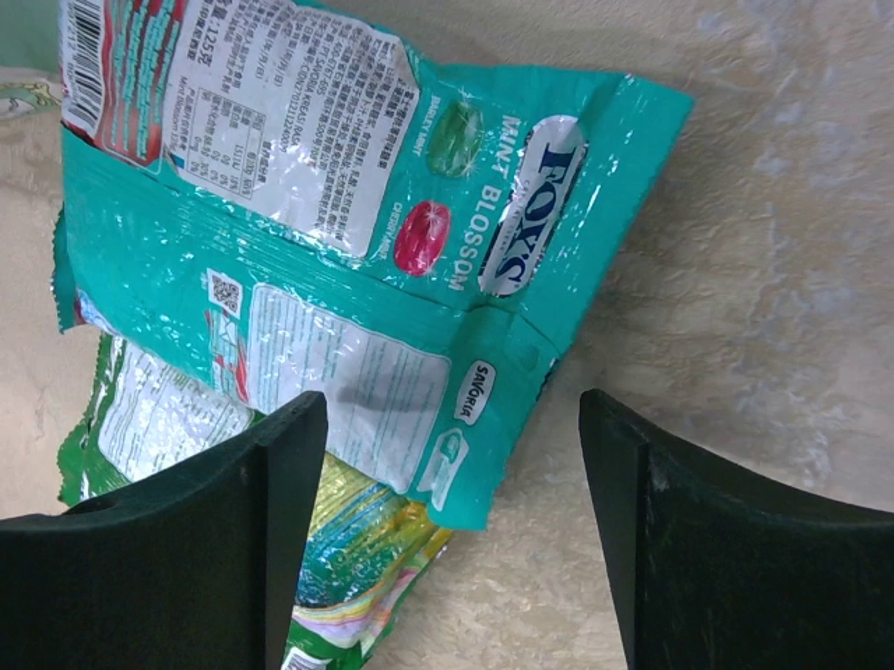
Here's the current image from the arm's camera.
the green packet located at (309, 205) left-right relation to gripper: left
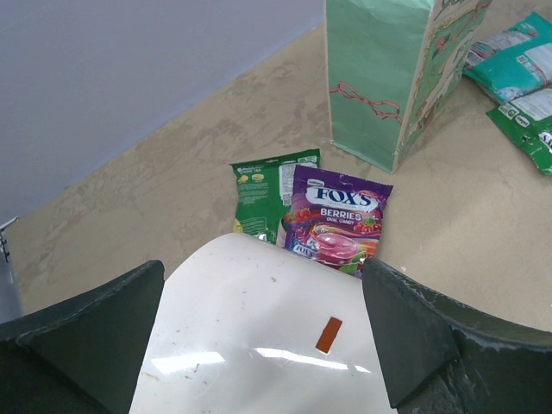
the purple packet located at (332, 220) left-right relation to gripper: right
